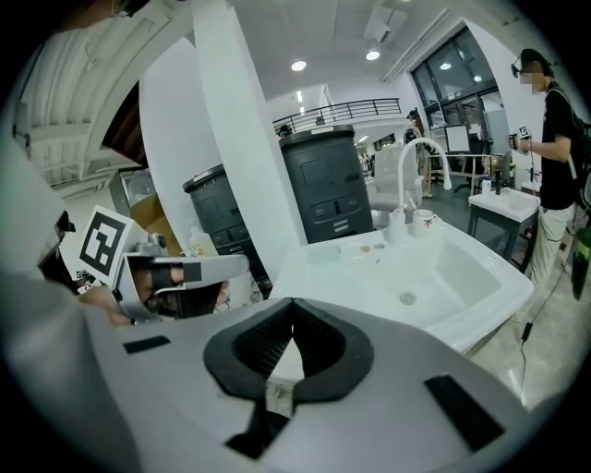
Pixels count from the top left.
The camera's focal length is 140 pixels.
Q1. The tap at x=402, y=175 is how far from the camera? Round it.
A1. 36 cm

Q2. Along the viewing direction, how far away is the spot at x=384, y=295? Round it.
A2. 29 cm

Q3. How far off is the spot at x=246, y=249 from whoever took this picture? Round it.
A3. 102 cm

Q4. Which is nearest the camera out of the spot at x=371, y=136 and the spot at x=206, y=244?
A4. The spot at x=206, y=244

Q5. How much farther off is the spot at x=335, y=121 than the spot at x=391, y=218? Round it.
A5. 424 cm

